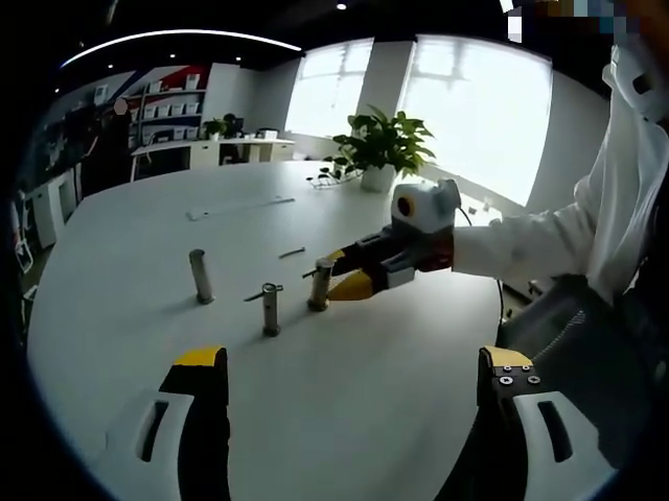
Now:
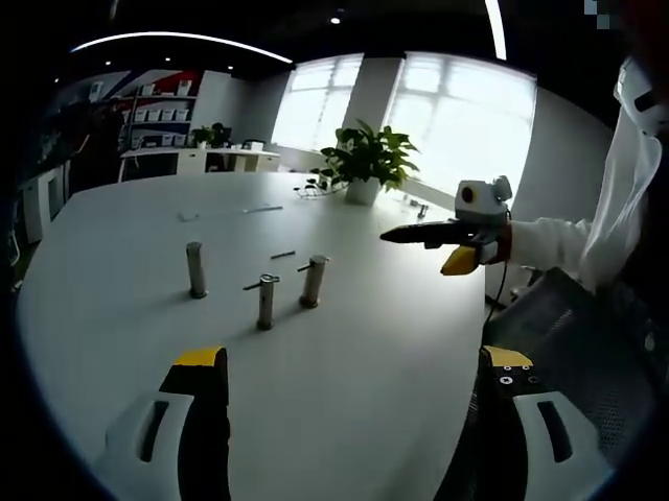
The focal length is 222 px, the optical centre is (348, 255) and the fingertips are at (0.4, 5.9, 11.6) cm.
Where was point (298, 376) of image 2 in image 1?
[302, 384]
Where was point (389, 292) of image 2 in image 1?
[402, 291]
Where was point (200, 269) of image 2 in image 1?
[205, 275]
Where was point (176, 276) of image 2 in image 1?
[182, 280]
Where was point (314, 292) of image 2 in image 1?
[322, 295]
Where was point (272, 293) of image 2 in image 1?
[275, 302]
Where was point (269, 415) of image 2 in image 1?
[271, 423]
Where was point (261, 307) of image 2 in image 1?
[266, 315]
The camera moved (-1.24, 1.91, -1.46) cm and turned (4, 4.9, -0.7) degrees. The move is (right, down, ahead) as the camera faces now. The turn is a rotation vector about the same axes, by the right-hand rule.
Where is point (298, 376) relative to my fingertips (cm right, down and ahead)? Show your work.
Same point in image 1: (302, 384)
Lens distortion: too large to triangulate
Depth: about 17.7 cm
Right of the camera: about -4.5 cm
Down from the camera: about 11.0 cm
Offset = (right, down, depth) - fingertips = (-4.5, 11.0, 17.7) - (0.4, 5.9, 11.6) = (-4.9, 5.1, 6.1) cm
Between the fingers? no
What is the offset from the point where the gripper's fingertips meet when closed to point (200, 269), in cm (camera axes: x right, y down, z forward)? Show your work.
Same point in image 1: (205, 275)
Lens distortion: noticeable, but triangulation still works here
Corrected for the turn = (205, 275) rotated by (-4, -4.9, 0.7) degrees = (175, 291)
Shift in x = 175 - 200 = -25 px
Pixels from centre = 175 - 348 = -173 px
Depth = (focal length * move right - pixels from centre * move ahead) / shift = (222 * (-1.24) - (-173) * (-1.46)) / (-25) = (-275.28 - 252.58) / (-25) = -527.86 / (-25) = 21.1 cm
Right of the camera: about -16.7 cm
Down from the camera: about 1.6 cm
Offset = (right, down, depth) - fingertips = (-16.7, 1.6, 21.1) - (0.4, 5.9, 11.6) = (-17.1, -4.3, 9.5) cm
Between the fingers? no
